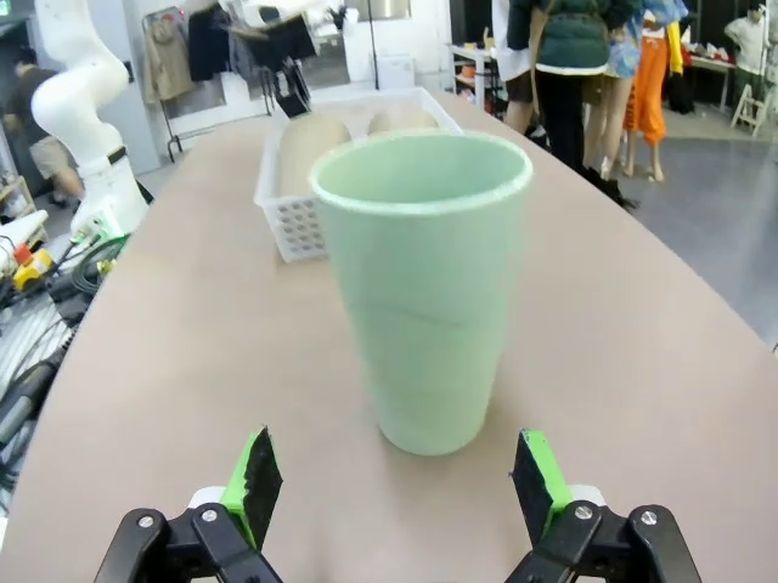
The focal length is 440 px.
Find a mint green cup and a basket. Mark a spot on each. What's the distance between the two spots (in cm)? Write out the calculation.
Mint green cup: pixel (419, 286), depth: about 15.1 cm
Basket: pixel (297, 194), depth: about 37.5 cm
Offset in the image plane: about 13.2 cm
Depth offset = 37.5 - 15.1 = 22.4 cm
Straight-line distance = sqrt(offset in the image plane^2 + depth offset^2) = sqrt(13.2^2 + 22.4^2) = 26.0 cm
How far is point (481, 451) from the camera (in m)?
0.24
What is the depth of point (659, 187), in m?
2.36
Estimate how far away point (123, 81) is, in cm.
70.9
